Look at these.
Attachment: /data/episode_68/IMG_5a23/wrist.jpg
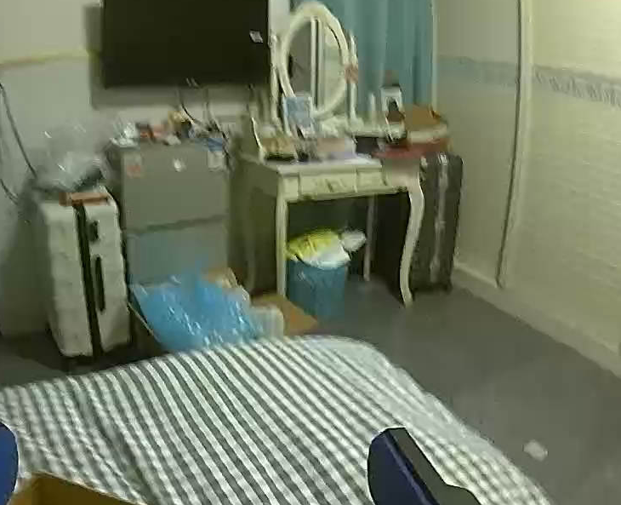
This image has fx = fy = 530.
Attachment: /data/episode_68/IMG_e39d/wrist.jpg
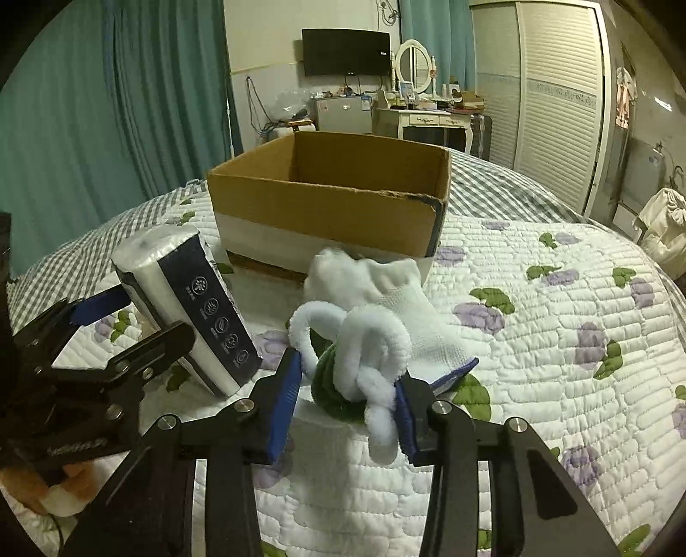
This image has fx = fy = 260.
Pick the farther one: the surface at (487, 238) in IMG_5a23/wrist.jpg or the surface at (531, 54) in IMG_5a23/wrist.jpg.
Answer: The surface at (487, 238) in IMG_5a23/wrist.jpg
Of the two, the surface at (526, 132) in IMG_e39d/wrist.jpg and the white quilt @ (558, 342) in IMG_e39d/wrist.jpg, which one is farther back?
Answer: The surface at (526, 132) in IMG_e39d/wrist.jpg
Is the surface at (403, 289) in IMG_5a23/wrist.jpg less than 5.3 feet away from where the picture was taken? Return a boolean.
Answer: False
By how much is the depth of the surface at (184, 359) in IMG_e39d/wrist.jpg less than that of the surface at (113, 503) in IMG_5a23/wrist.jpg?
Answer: 0.7 feet
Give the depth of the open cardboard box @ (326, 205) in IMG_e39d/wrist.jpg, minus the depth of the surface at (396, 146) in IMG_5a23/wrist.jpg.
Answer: -6.9 feet
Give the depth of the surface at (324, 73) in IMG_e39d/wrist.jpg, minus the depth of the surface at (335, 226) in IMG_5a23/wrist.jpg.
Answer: -3.2 feet
